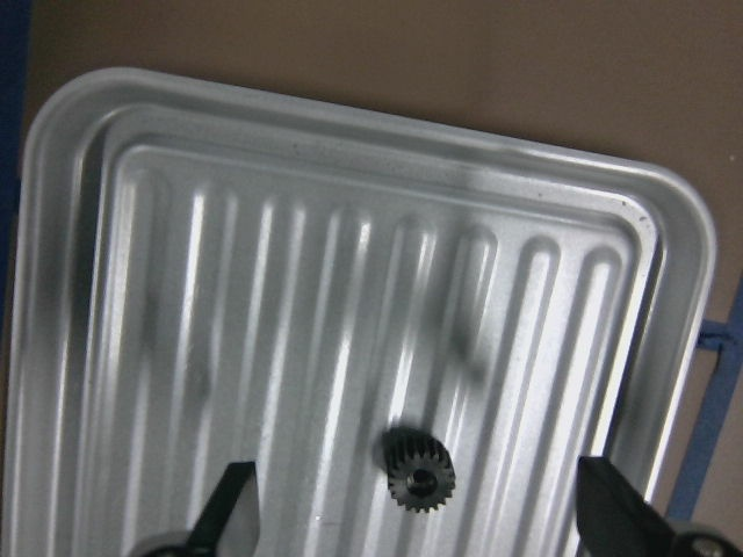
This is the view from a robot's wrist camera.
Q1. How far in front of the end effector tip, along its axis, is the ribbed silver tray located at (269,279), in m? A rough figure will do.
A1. Around 0.01 metres forward.

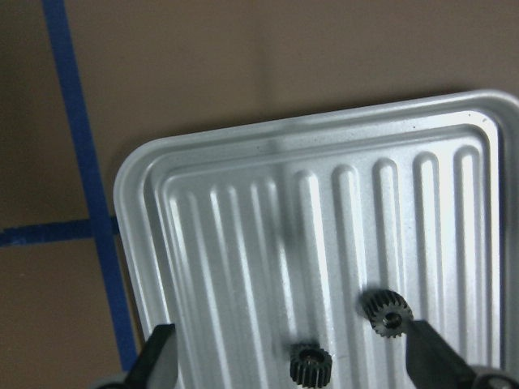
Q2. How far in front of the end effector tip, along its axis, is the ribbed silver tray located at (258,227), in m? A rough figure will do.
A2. Around 0.03 metres forward.

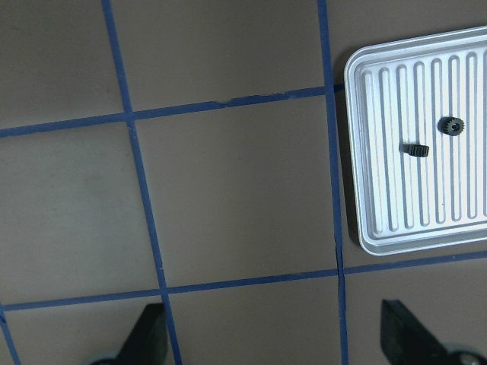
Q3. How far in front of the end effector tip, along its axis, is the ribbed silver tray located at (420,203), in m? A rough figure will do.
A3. Around 0.29 metres forward.

